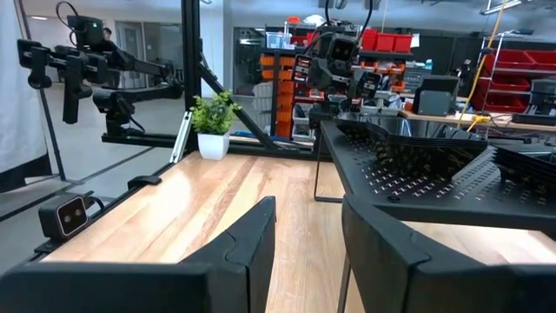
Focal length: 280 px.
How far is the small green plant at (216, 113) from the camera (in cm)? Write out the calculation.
True size ≈ 10.1 cm
Edges: (192, 113), (234, 113)
Size in pixels = 234 - 192 = 42 px
Distance from the camera = focal length * true size / size in pixels = 280 * 10.1 / 42 = 67.3 cm
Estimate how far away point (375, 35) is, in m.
2.057
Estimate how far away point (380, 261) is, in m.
0.073
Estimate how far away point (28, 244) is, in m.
1.589
